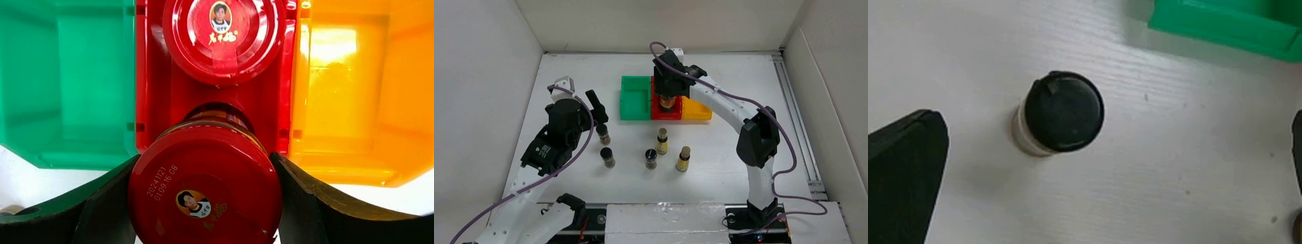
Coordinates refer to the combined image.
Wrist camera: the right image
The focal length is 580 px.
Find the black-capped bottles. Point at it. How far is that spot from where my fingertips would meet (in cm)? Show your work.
Where the fingertips would meet: at (1117, 122), depth ~ 14.9 cm
Black-capped bottles: at (1063, 112), depth ~ 29.0 cm
Forward = object depth - fingertip depth = 29.0 - 14.9 = 14.1 cm
Right of the fingertips ~ -3.3 cm
Down from the fingertips ~ 1.1 cm
Distance = sqrt(forward**2 + right**2 + down**2) = sqrt(14.1**2 + (-3.3)**2 + 1.1**2) = 14.5 cm
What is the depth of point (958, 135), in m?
0.371
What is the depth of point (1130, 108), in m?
0.408
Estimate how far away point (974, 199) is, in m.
0.366
